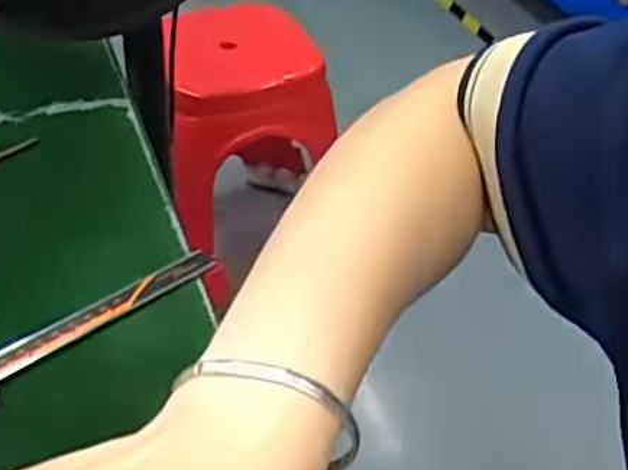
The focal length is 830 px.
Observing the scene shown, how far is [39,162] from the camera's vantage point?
0.620m

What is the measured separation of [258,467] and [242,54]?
45.78 inches

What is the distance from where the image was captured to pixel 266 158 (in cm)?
166.5

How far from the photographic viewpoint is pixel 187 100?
1.194 m

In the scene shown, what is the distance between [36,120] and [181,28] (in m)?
0.741

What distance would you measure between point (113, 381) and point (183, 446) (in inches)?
8.78

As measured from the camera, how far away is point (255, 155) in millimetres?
1666

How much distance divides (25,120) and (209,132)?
25.85 inches

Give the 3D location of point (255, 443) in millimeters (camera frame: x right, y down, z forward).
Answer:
(-16, 56, 220)

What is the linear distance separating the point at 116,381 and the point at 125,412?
0.057 ft

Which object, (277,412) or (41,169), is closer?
(277,412)

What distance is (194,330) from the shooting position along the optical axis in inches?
18.01

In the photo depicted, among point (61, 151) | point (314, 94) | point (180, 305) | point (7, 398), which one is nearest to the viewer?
point (7, 398)

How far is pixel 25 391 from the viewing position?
412mm

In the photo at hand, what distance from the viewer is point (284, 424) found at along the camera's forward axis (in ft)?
0.747

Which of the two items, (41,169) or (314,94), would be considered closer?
(41,169)

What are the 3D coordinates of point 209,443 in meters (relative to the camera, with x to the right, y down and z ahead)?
(-0.028, 0.055, 0.218)

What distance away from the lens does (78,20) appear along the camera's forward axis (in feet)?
2.005

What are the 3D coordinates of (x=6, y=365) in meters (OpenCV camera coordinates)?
(-0.158, 0.067, 0.417)

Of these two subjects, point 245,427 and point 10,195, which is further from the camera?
point 10,195

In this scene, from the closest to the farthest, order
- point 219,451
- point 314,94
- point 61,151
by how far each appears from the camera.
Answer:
1. point 219,451
2. point 61,151
3. point 314,94

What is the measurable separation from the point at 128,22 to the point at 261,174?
110.9cm

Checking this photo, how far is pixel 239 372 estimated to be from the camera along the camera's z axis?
238 mm
